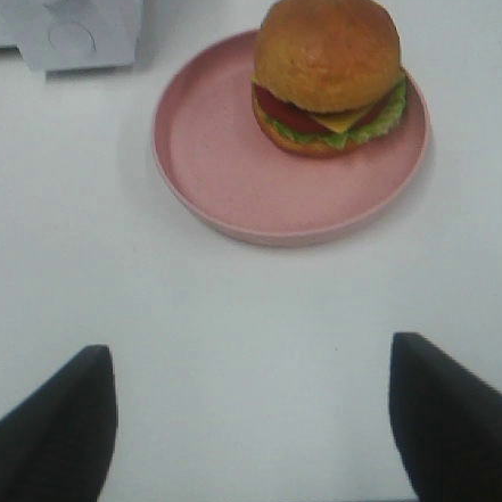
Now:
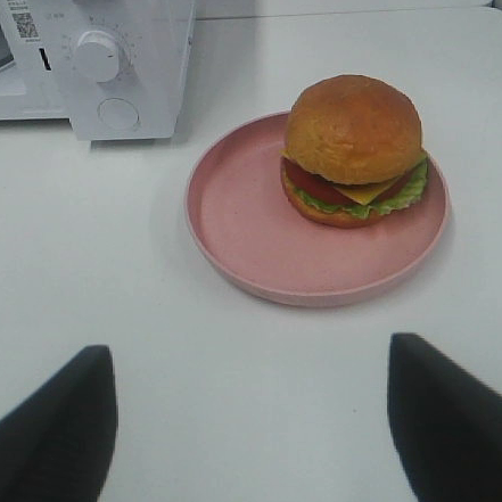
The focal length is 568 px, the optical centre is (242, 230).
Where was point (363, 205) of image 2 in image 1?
[340, 133]
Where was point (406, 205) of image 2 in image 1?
[385, 131]
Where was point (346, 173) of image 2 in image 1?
[321, 100]
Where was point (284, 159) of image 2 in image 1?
[254, 86]
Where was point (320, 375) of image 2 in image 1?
[299, 313]
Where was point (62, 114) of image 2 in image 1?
[9, 42]
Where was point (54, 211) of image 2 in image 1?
[11, 152]
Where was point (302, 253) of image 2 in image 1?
[277, 186]
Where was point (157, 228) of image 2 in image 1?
[124, 166]
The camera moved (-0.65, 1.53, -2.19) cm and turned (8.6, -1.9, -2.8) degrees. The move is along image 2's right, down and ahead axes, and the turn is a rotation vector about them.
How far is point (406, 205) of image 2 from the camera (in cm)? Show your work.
In image 1: (385, 131)
Lens distortion: small
Corrected for the turn = (385, 131) rotated by (-8.6, 1.9, 2.8) degrees = (406, 224)
Parallax in y = 224 - 205 = 19 px
Pixels from centre = 224 - 230 = -6 px
Depth = (focal length * move down - pixels from centre * move ahead) / parallax = (568 * 1.53 - (-6) * (-2.19)) / 19 = (869.04 - 13.14) / 19 = 855.9 / 19 = 45.0 cm
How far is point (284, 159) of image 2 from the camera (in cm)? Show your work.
In image 1: (254, 86)
Lens distortion: small
Corrected for the turn = (254, 86) rotated by (-8.6, 1.9, 2.8) degrees = (277, 175)
Parallax in y = 175 - 159 = 16 px
Pixels from centre = 175 - 230 = -55 px
Depth = (focal length * move down - pixels from centre * move ahead) / parallax = (568 * 1.53 - (-55) * (-2.19)) / 16 = (869.04 - 120.45) / 16 = 748.59 / 16 = 46.8 cm
